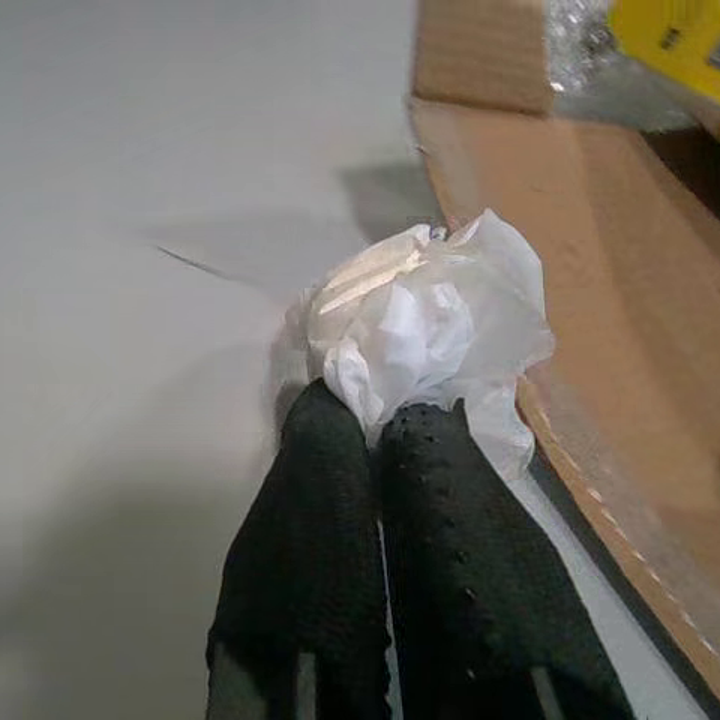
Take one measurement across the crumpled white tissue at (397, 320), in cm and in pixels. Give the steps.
Real size ≈ 4.5 cm
Opposite edges: (302, 299), (549, 355)
Size in pixels = √((549 − 302)² + (355 − 299)²) = 253 px
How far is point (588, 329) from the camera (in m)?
0.139
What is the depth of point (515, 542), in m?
0.061
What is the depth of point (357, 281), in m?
0.101
